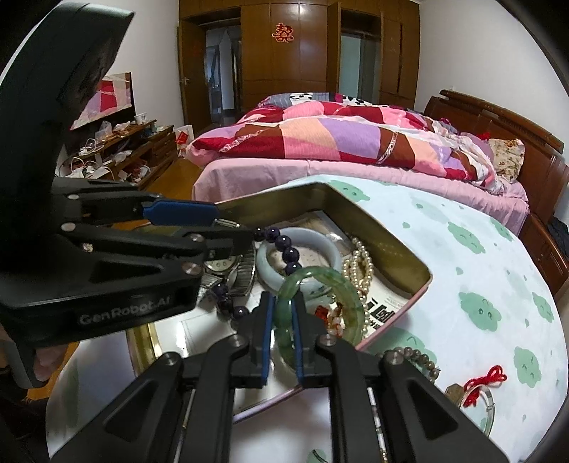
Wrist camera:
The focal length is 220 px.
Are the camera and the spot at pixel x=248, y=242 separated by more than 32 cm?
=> no
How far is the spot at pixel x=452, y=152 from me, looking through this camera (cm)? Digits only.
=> 80.6
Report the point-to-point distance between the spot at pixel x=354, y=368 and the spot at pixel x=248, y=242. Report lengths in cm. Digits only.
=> 9.8
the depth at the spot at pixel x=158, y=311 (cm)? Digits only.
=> 6.3
